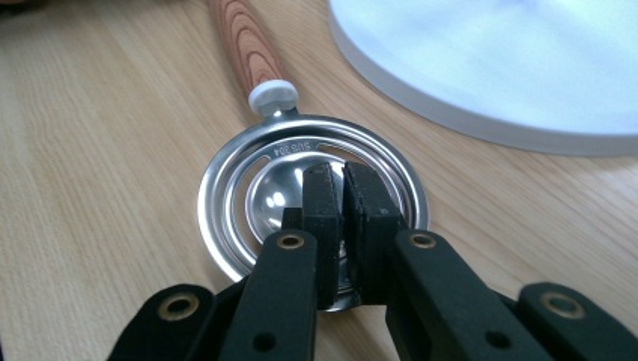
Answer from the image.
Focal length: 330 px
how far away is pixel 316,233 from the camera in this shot Approximately 7.4 cm
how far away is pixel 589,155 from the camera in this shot Approximately 12.4 cm
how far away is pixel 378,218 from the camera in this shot Approximately 7.3 cm
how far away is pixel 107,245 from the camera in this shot Approximately 11.4 cm
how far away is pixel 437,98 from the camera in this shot Approximately 13.0 cm
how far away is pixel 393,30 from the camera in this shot Approximately 15.7 cm
